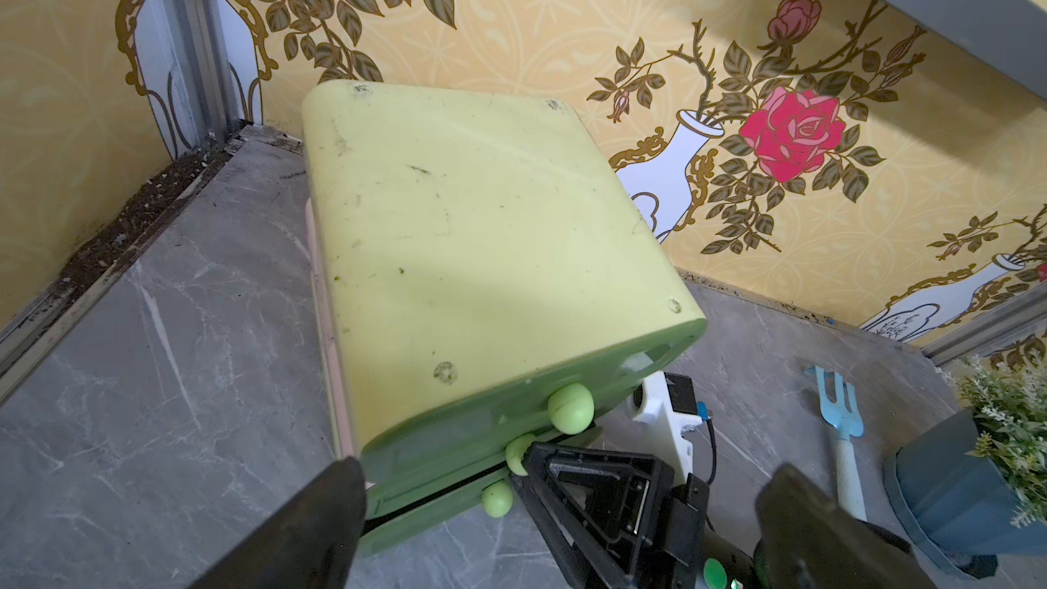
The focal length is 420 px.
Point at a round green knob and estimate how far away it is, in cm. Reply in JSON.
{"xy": [573, 409], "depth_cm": 20.8}
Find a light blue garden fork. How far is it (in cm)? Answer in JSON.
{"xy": [838, 412], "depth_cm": 52.8}
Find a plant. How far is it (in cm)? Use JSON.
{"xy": [1024, 420], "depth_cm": 40.5}
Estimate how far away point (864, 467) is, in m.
0.53
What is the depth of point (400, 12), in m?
0.42
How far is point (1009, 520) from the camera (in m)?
0.41
